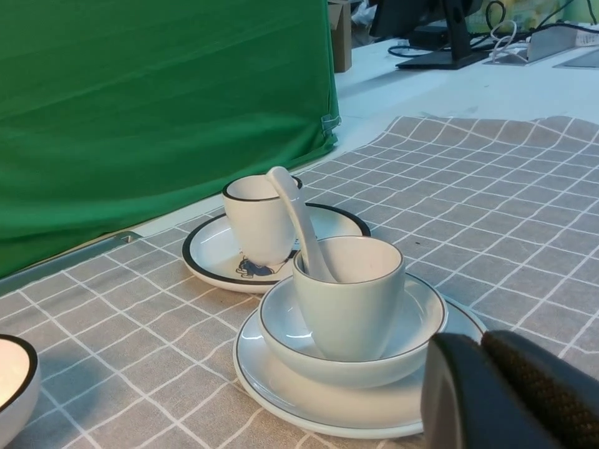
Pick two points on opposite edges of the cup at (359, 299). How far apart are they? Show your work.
Real size ≈ 6.8 cm
Edges: (297, 299), (403, 299)
Size in the image = 403 - 297 = 106 px
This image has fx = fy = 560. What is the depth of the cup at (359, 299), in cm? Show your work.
Distance = focal length · real size / size in the image = 560 · 6.8 / 106 = 35.9 cm
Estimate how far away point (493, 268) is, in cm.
51.9
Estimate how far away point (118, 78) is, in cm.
64.0
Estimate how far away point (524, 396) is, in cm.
9.3
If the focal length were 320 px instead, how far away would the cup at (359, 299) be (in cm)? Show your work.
Distance = focal length · real size / size in the image = 320 · 6.8 / 106 = 20.5 cm
